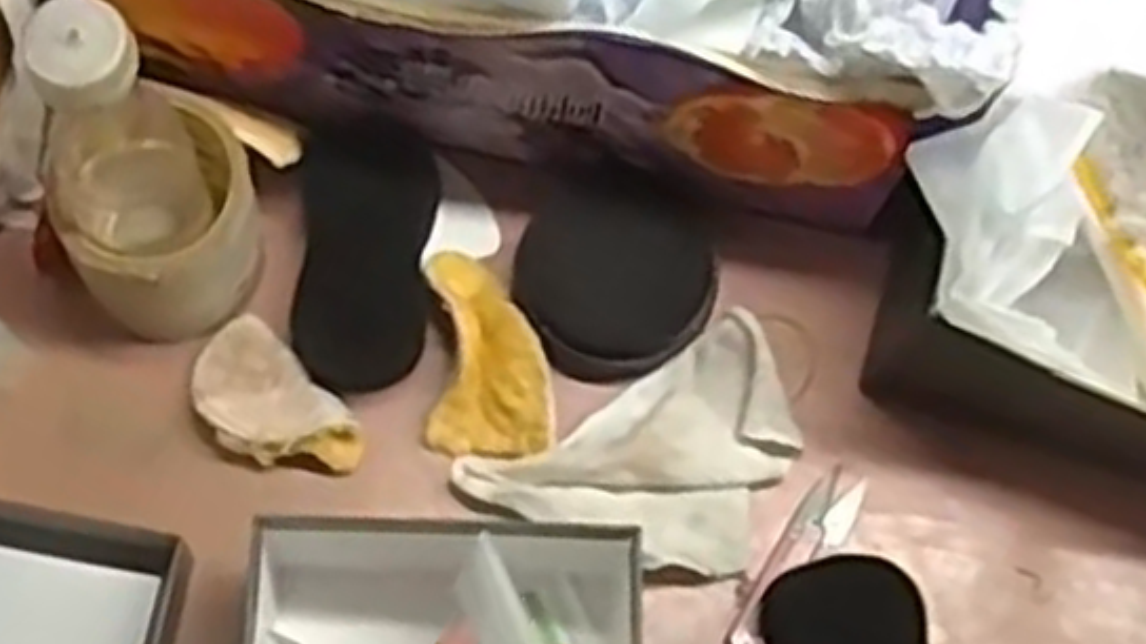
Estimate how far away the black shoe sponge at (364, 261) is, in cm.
68.6
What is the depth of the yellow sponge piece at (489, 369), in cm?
67.1
